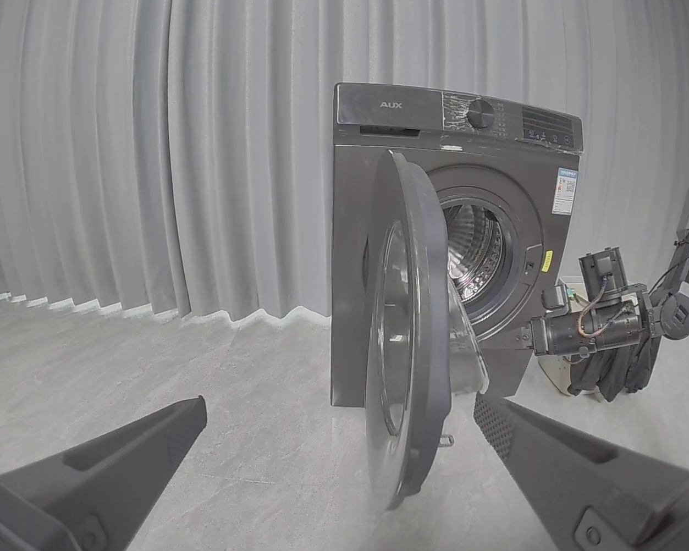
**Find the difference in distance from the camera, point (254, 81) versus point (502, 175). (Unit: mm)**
328 millimetres

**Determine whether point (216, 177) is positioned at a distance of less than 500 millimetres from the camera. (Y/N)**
N

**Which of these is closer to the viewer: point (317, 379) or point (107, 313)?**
point (317, 379)

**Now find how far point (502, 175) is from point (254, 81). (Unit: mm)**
899 millimetres

